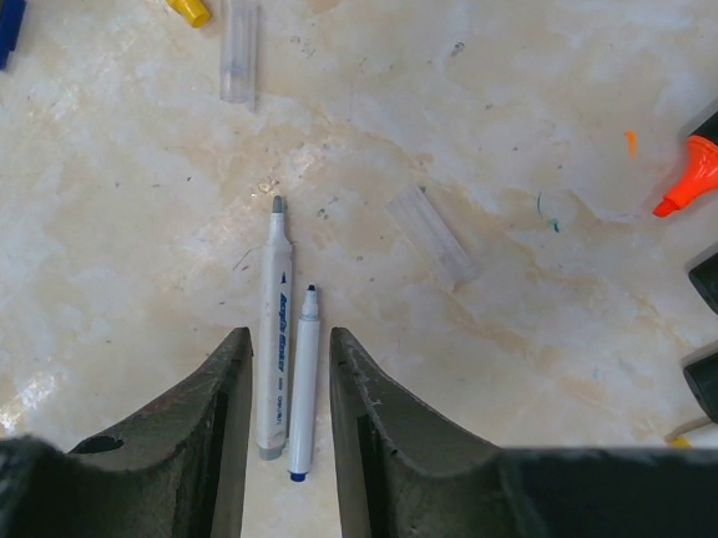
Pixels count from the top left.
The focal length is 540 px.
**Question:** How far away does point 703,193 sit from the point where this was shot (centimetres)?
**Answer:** Approximately 21.4 centimetres.

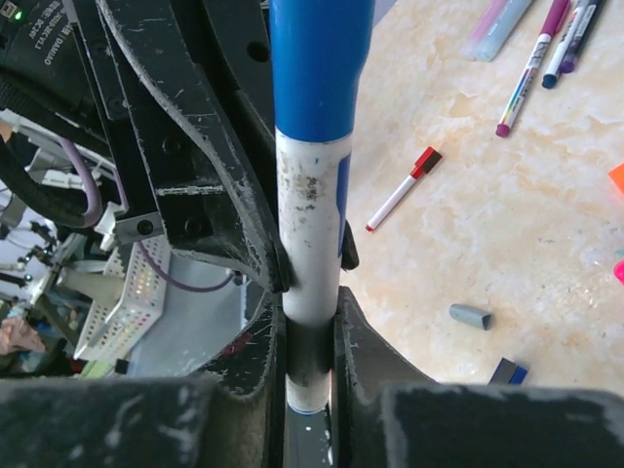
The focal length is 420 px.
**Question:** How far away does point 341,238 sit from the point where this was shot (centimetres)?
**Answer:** Approximately 9.7 centimetres.

